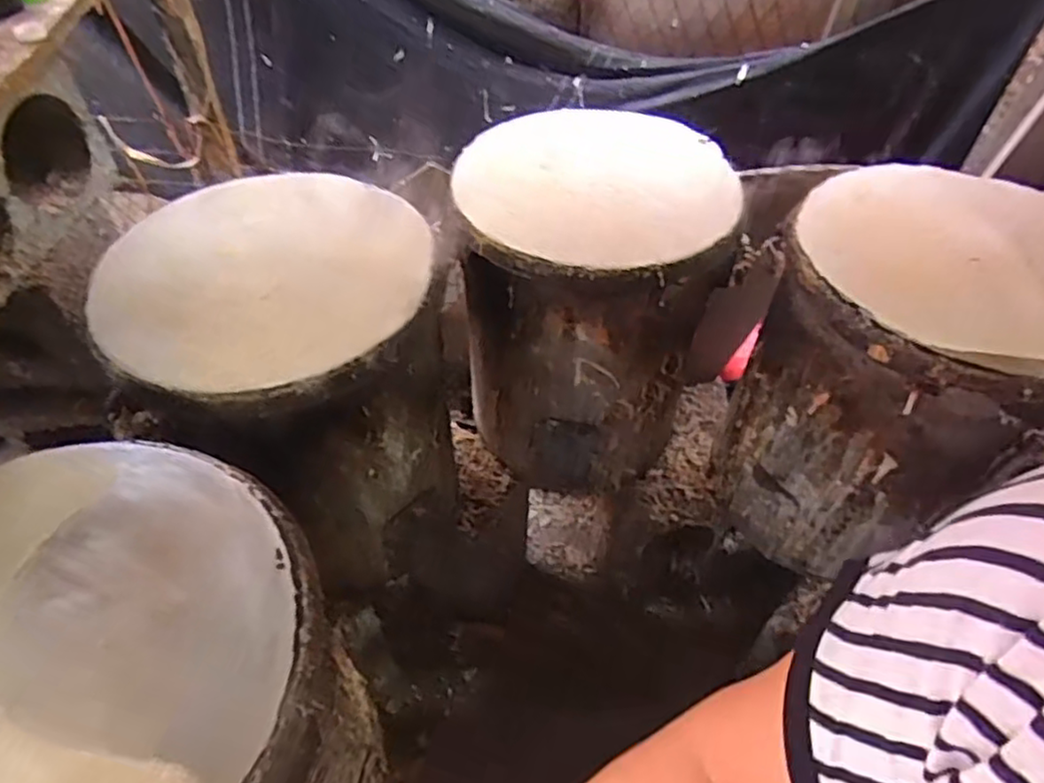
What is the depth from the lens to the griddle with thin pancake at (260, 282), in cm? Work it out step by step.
Edge pixels: (86, 309), (433, 256)
Real span parallel to the image plane ≈ 39.1 cm
Span in pixels = √((433 - 86)² + (309 - 256)²) = 351 px
Focal length ≈ 670 px
Depth = focal length · real span / span in pixels = 670 · 39.1 / 351 = 74.6 cm
